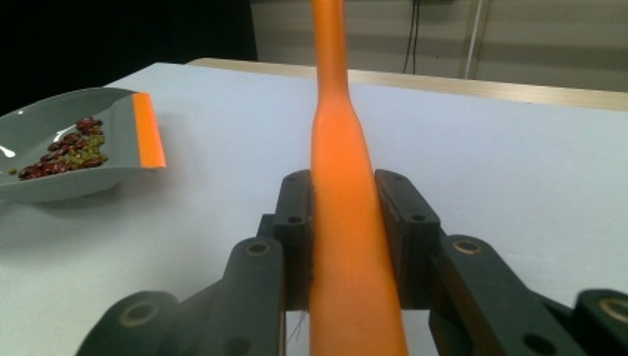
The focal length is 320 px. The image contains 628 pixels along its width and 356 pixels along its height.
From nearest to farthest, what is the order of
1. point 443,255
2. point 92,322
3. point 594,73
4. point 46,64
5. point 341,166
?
point 443,255 → point 341,166 → point 92,322 → point 46,64 → point 594,73

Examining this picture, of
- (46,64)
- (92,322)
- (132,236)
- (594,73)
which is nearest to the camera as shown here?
(92,322)

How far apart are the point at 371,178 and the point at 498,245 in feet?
0.45

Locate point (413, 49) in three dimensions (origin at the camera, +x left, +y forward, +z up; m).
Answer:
(-0.429, 1.370, 0.544)

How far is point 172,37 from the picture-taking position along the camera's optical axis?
1208 mm

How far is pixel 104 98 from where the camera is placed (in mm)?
379

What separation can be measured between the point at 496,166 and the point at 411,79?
248 millimetres

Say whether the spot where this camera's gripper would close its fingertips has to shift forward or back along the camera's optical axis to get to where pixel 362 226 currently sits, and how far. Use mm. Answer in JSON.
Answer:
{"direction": "back", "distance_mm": 23}

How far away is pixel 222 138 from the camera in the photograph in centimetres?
34.1

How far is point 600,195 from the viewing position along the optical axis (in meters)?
0.22

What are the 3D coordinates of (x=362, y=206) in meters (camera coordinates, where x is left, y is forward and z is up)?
(-0.014, 0.094, -0.009)

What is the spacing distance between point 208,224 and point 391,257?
18.2cm

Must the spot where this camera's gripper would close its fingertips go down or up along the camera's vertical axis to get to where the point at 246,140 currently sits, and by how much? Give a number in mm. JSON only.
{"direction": "up", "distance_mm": 45}

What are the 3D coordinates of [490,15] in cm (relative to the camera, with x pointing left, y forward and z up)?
(-67.3, 121.0, 61.2)

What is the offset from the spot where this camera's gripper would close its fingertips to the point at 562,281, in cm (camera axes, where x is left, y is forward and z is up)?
(-12.8, 6.3, -5.1)

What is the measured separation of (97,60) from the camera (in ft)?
3.50

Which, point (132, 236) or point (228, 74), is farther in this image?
point (228, 74)

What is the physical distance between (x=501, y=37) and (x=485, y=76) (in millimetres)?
157

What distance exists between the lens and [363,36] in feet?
4.65

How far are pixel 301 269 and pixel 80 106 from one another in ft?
1.38

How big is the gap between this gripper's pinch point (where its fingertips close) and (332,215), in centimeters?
2.1

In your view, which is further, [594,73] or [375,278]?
[594,73]

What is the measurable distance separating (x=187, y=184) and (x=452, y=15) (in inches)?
52.53

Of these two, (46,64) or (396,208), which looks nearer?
(396,208)

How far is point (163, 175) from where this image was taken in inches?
11.64

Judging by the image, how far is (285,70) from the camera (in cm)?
54.6

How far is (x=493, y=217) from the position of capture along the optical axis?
8.55 inches
